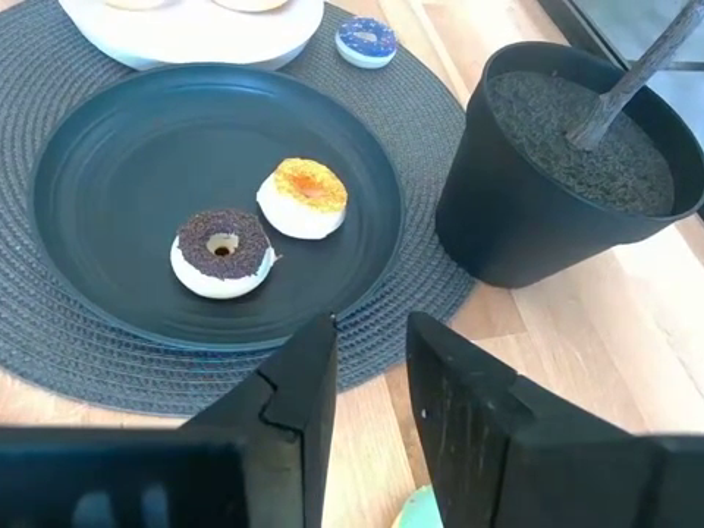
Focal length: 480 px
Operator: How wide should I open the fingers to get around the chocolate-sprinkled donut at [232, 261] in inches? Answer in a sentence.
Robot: I'd say 1.7 in.
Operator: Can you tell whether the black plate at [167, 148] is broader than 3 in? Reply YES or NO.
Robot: YES
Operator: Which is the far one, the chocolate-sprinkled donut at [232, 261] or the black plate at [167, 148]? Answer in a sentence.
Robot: The more distant is the black plate.
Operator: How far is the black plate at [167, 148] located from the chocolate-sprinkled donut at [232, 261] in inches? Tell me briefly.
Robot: About 3.9 in, straight-line.
